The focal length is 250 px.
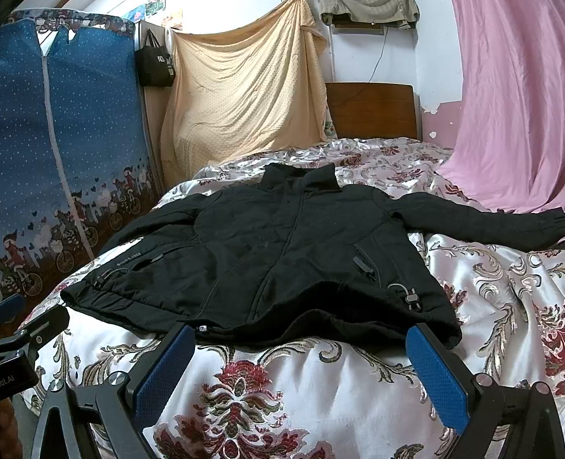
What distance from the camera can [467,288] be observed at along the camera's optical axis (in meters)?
0.27

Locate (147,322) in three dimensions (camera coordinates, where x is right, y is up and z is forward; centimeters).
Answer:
(-14.6, -9.4, 22.7)

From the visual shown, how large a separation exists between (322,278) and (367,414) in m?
0.18

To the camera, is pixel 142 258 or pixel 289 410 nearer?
pixel 289 410

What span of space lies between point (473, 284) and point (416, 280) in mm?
106

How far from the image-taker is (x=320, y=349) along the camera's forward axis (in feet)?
0.65

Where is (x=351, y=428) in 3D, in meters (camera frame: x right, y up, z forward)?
(0.046, -0.138, 0.130)

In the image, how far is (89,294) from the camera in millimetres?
264

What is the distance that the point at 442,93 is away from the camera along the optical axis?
51.19 inches

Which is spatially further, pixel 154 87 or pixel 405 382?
pixel 154 87

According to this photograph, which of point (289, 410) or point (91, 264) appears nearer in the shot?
point (289, 410)

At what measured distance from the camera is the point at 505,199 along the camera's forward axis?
54.3cm

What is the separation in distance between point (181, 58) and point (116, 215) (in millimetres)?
1312

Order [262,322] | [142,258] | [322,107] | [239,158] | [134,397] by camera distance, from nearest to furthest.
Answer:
[134,397], [262,322], [142,258], [239,158], [322,107]

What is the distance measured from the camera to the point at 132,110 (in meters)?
1.18

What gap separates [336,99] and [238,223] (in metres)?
1.65

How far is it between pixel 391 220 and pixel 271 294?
1.106ft

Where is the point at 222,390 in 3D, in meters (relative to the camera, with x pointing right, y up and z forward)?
(-0.051, -0.127, 0.168)

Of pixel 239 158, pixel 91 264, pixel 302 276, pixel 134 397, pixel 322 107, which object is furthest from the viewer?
pixel 322 107

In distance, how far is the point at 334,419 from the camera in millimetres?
139

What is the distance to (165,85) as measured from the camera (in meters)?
1.47

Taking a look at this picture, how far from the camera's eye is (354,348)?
19.9 cm

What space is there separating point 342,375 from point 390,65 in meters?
2.26
